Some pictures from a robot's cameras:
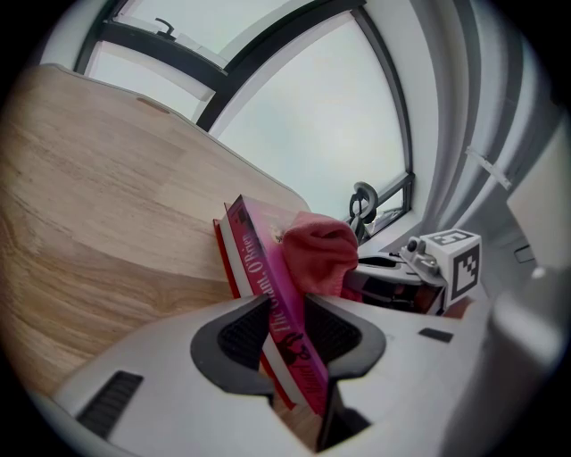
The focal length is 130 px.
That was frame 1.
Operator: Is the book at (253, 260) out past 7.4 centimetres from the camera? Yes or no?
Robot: Yes.
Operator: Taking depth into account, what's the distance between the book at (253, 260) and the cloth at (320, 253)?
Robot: About 6.1 centimetres.
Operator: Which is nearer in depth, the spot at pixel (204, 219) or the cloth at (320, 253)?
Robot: The cloth at (320, 253).
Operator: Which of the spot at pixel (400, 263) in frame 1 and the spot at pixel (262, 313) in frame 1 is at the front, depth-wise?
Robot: The spot at pixel (262, 313) in frame 1.
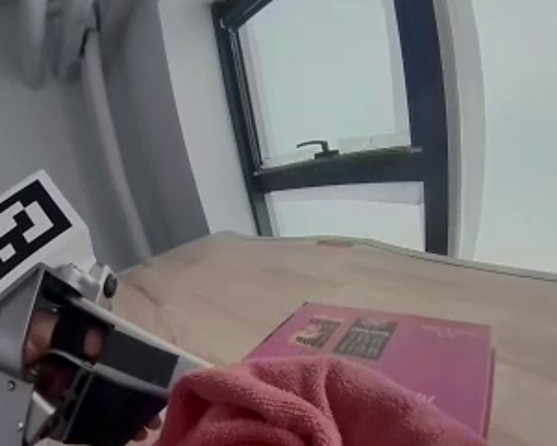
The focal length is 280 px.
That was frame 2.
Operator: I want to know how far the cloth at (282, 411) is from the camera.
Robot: About 8.1 centimetres.
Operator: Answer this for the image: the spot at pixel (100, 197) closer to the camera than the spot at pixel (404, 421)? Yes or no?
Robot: No.
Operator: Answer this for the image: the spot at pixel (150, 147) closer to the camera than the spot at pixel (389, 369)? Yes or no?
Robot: No.
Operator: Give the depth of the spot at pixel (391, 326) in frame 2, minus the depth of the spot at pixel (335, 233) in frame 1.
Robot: 4.8 centimetres.
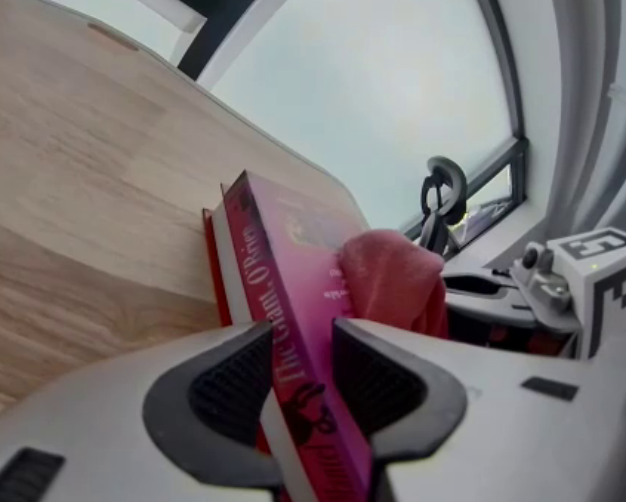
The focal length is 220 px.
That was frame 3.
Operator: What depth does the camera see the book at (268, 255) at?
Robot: About 13.3 centimetres.
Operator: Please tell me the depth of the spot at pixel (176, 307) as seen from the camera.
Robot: About 13.1 centimetres.
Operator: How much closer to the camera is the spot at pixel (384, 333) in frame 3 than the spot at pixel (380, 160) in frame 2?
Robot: 81.4 centimetres.
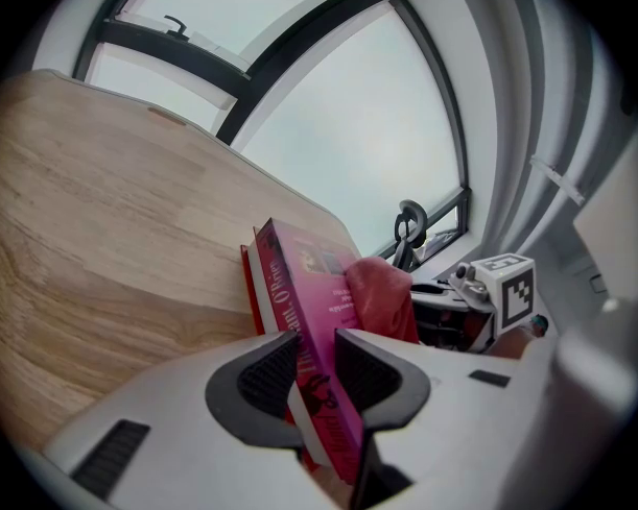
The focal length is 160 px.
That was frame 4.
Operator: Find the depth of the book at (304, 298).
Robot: About 11.0 centimetres.
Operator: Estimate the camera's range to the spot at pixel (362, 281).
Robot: About 15.9 centimetres.
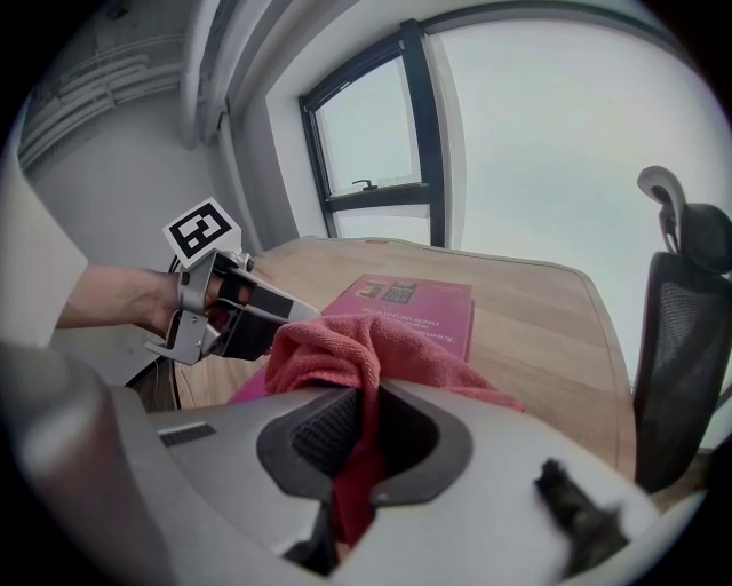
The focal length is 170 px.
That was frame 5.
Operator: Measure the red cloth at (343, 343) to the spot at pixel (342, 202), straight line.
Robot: About 130.3 centimetres.
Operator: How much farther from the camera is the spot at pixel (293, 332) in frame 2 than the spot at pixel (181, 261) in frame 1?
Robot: 9.5 centimetres.
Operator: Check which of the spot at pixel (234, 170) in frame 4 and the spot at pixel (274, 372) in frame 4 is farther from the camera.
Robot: The spot at pixel (234, 170) in frame 4.
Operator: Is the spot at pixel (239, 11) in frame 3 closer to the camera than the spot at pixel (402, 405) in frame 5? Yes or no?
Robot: No.
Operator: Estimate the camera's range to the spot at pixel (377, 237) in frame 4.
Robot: About 143.5 centimetres.
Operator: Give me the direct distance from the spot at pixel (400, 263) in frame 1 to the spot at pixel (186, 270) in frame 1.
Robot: About 25.0 centimetres.
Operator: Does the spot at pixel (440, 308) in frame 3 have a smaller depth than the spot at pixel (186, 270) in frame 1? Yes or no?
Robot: No.
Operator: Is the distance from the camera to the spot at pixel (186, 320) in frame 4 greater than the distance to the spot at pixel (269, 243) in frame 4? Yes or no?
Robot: No.
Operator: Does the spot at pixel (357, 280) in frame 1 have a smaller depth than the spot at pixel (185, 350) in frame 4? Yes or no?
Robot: No.
